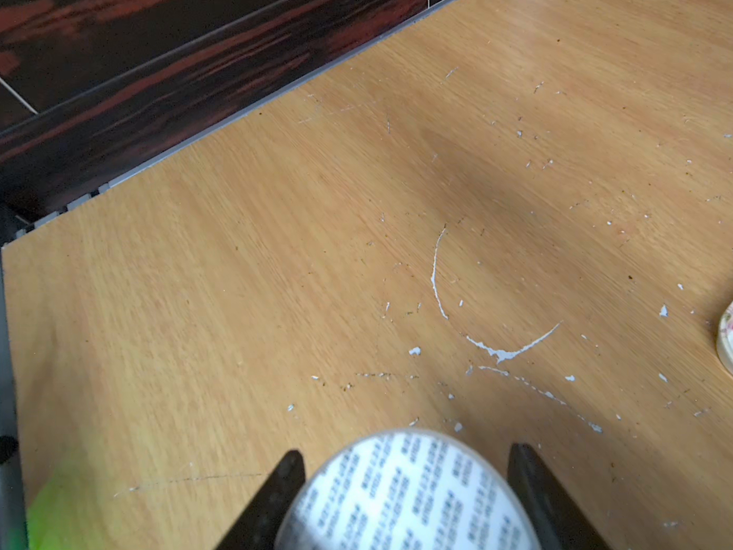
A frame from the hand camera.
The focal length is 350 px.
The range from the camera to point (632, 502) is 15.7 centimetres.
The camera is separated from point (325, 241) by 26.6 centimetres.
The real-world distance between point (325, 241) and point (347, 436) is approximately 12.8 centimetres.
